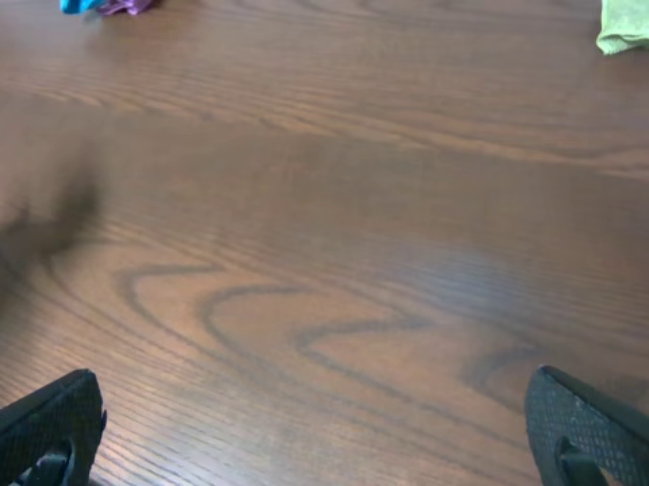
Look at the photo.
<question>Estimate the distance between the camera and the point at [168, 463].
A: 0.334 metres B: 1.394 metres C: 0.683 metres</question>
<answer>A</answer>
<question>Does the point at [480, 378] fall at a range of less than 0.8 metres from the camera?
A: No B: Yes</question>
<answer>B</answer>
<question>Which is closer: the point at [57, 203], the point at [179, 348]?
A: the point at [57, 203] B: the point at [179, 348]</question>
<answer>B</answer>
